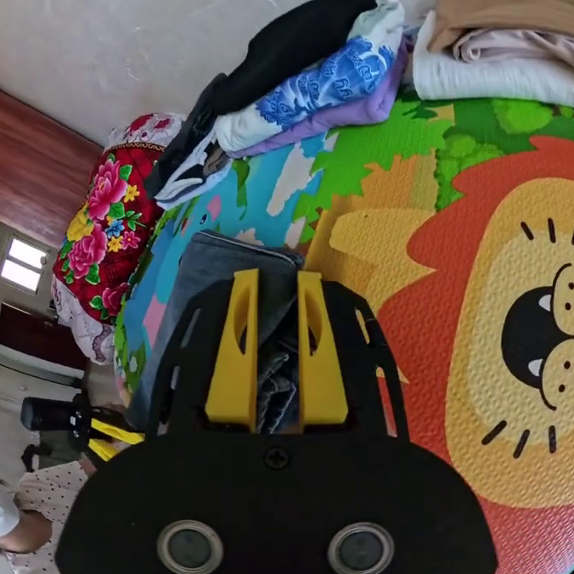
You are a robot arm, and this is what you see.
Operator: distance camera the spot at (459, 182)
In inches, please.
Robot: 9.0 inches
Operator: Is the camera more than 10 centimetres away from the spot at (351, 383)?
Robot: No
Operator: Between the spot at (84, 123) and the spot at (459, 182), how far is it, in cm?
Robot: 214.7 centimetres
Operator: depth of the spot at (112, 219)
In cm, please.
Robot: 91.4 centimetres
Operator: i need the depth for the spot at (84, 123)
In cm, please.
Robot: 105.4 centimetres
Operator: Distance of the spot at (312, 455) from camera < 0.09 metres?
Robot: Yes
